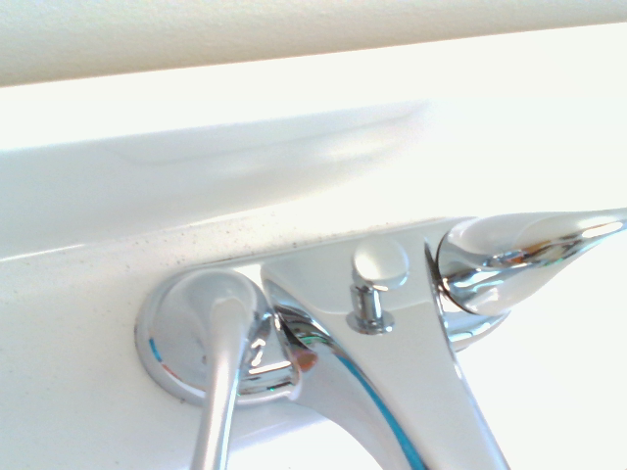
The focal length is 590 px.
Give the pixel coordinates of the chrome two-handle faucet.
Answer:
(397, 343)

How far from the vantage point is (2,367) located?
0.192 m

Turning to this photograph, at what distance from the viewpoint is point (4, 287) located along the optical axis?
0.656ft
